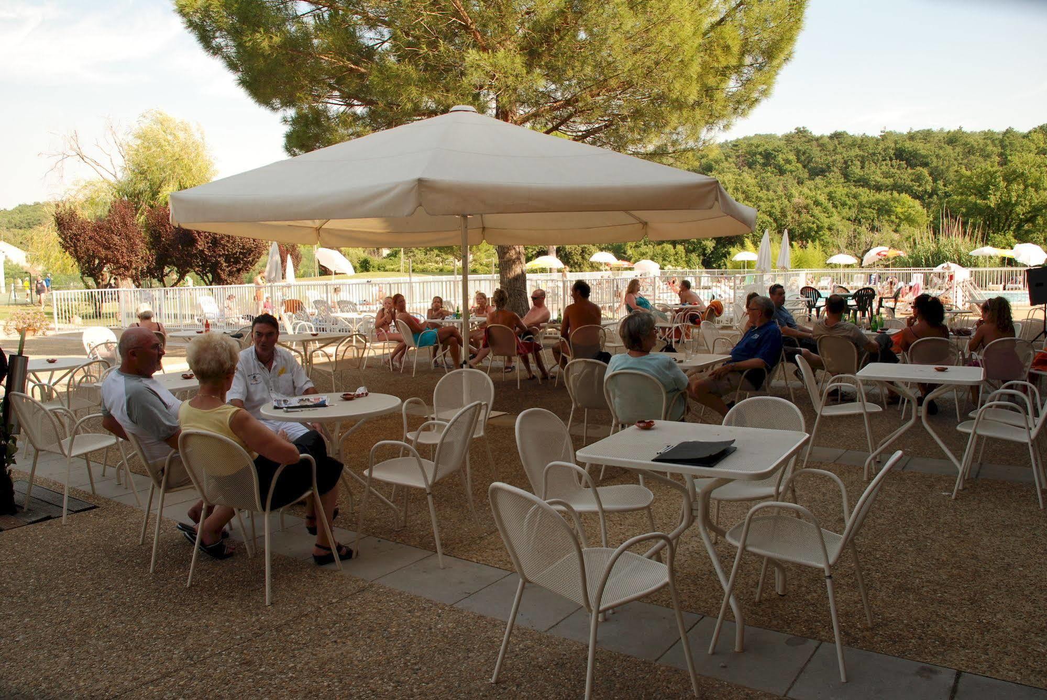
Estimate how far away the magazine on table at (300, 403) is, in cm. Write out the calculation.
Opposite edges: (273, 406), (327, 400)
Physical size ≈ 28.6 cm
Apparent size = √((327 - 273)² + (406 - 400)²) = 54 px
Focal length ≈ 760 px
Distance from the camera = focal length × physical size / apparent size = 760 × 28.6 / 54 = 402.5 cm
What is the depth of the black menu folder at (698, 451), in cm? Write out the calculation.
Opposite edges: (657, 453), (733, 452)
Physical size ≈ 27.0 cm
Apparent size = √((733 - 657)² + (453 - 452)²) = 76 px
Distance from the camera = focal length × physical size / apparent size = 760 × 27.0 / 76 = 270.0 cm
